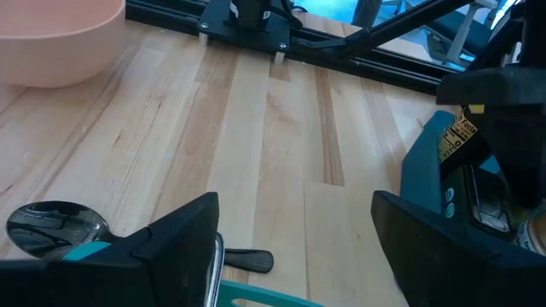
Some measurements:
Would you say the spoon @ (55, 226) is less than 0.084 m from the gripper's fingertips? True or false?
False
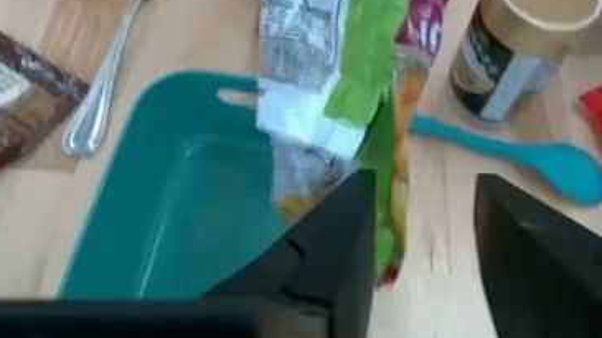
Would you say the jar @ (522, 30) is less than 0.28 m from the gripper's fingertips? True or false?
True
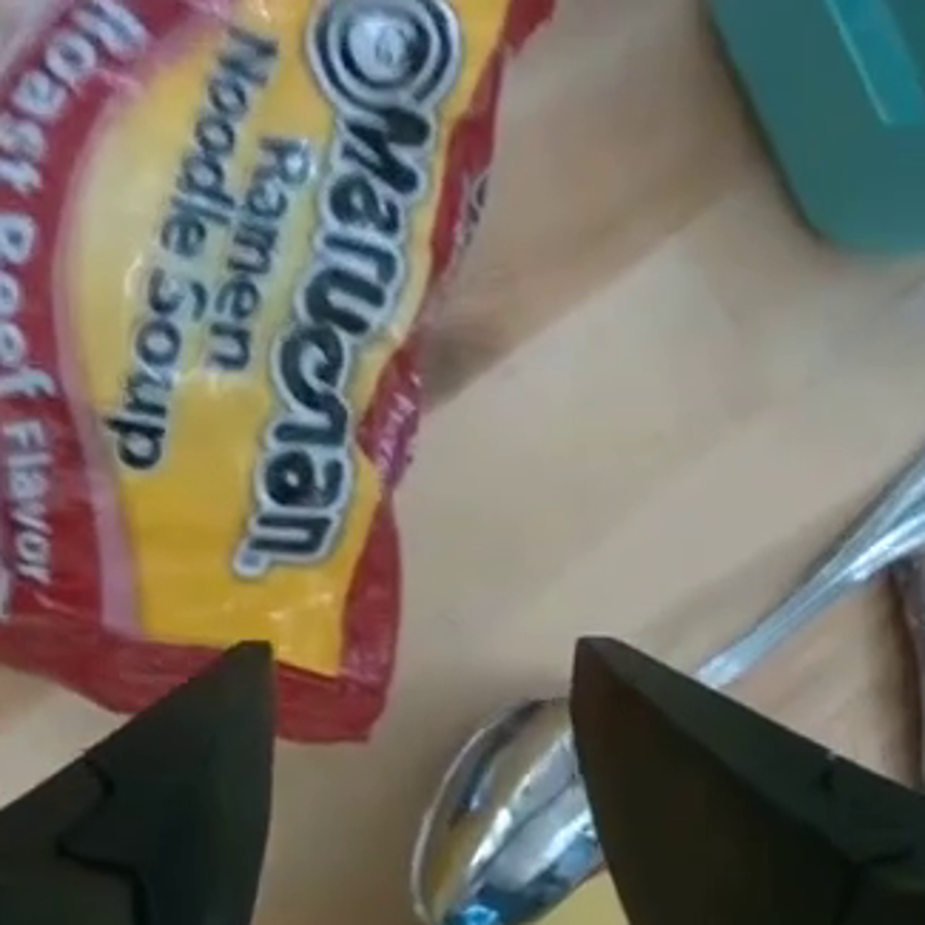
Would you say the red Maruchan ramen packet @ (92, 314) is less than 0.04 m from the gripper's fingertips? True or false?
False
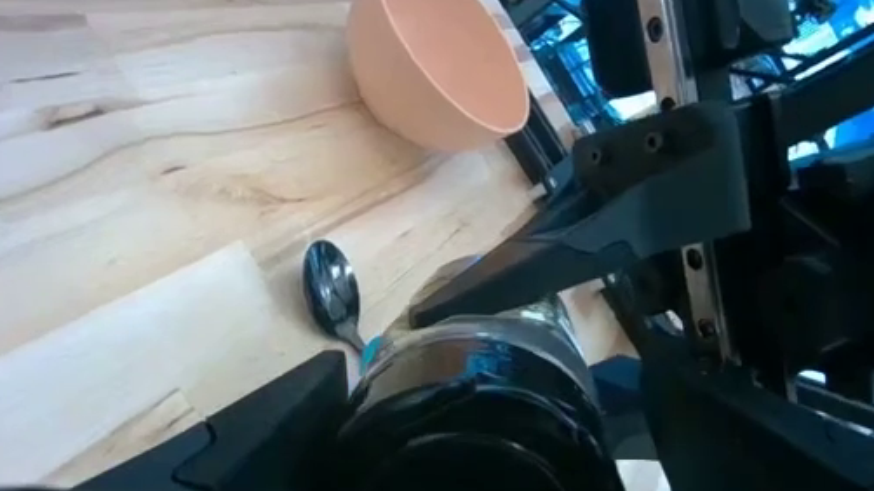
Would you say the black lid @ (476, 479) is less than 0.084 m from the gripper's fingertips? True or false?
True
